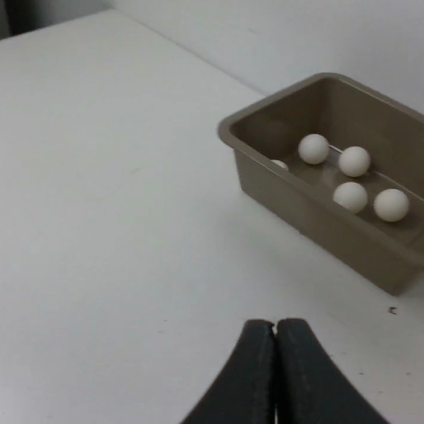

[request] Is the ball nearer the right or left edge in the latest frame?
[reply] right
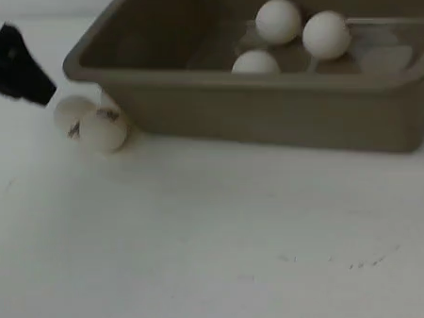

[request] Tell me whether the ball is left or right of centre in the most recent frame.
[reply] right
